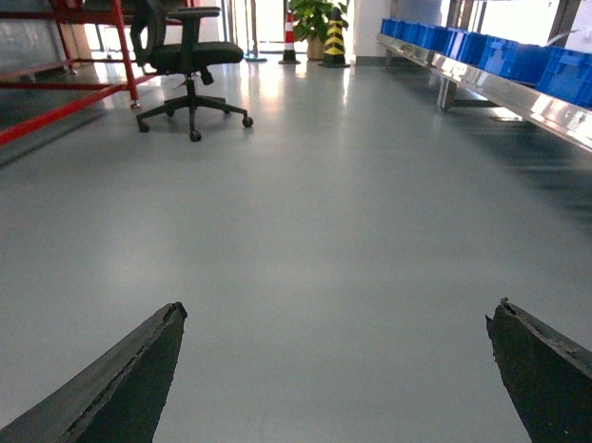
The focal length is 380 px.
What is the distance between the spot at x=580, y=81 and the spot at x=204, y=58, measured point to point? (Unit: feet) Tell me briefly. -> Roughly 5 ft in a straight line.
Need to know how much deeper the spot at x=466, y=24 is than the spot at x=564, y=50. (Unit: feet) Tell me briefly. -> Approximately 3 ft.
Now find how far the spot at x=564, y=50 is from the spot at x=548, y=398. (Unit: feet) Answer in a sentence. -> My estimate is 6 ft.
what is distance between the spot at x=103, y=376 and the spot at x=466, y=24
(Unit: feet) Tell me briefly. -> About 9 ft.
Depth estimate for the spot at x=204, y=58, please. (Unit: feet) Tell me briefly. -> Looks like 6 ft.
From where the camera stands, is the spot at x=580, y=81 or the spot at x=548, y=398 closer? Answer in a sentence. -> That would be the spot at x=548, y=398.
